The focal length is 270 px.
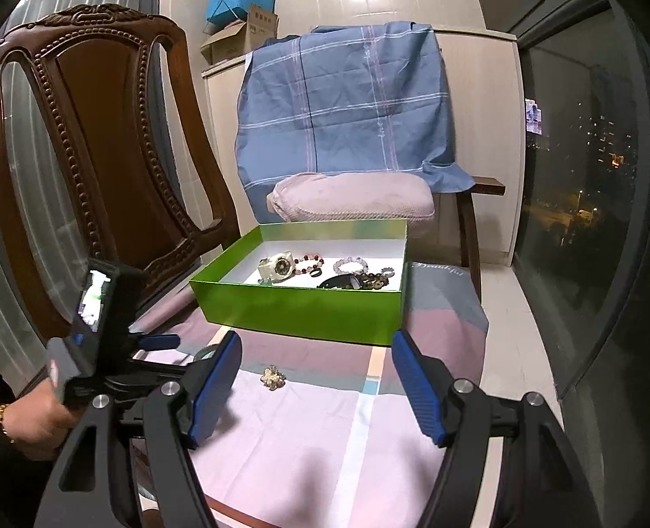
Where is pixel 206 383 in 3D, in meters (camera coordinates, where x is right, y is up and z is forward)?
(-0.039, -0.039, 0.075)

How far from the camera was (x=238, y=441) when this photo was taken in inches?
7.57

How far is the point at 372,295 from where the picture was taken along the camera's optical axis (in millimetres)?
252

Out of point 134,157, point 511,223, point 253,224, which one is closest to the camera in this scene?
point 134,157

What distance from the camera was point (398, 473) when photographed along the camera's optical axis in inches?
6.01

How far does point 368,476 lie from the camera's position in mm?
155

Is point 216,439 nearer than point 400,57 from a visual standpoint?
Yes

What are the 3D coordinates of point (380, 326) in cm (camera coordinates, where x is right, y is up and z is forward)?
(5.7, -6.4, 26.7)

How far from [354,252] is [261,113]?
37.82 inches

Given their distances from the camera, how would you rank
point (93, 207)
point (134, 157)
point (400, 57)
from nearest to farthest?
1. point (93, 207)
2. point (134, 157)
3. point (400, 57)

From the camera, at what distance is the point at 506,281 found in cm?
102.3

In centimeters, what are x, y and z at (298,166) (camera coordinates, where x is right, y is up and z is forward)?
(-10.9, 41.1, 107.5)

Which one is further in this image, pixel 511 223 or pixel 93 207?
pixel 511 223

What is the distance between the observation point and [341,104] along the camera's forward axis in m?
0.978

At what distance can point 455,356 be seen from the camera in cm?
24.8

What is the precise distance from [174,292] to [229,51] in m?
1.443

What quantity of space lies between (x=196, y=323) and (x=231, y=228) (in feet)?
0.692

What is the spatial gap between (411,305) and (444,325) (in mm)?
57

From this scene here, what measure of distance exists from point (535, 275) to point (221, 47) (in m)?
1.949

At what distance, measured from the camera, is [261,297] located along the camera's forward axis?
11.70 inches

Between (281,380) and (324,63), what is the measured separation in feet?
3.850

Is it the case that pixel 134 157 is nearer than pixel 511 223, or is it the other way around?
pixel 134 157

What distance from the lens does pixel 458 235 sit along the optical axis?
114.0cm
